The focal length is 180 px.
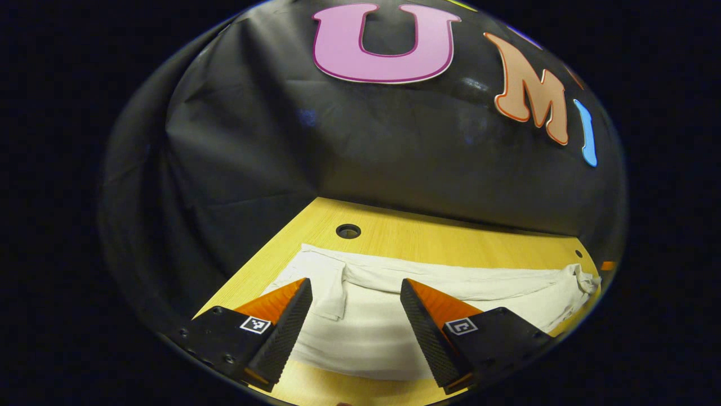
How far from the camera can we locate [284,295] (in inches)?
4.29

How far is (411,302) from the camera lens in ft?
0.376

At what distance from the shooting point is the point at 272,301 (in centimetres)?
9.7

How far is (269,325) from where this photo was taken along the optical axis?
0.066m

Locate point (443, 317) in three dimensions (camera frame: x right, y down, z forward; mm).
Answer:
(50, 76, 82)

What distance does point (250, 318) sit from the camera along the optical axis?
0.066 m

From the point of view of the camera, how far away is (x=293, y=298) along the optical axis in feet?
0.351

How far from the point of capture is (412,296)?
4.55 inches

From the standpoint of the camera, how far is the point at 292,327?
8.6 cm

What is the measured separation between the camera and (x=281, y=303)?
0.098 m

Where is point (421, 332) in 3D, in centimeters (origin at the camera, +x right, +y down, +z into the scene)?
(3.9, 9.1, 8.3)
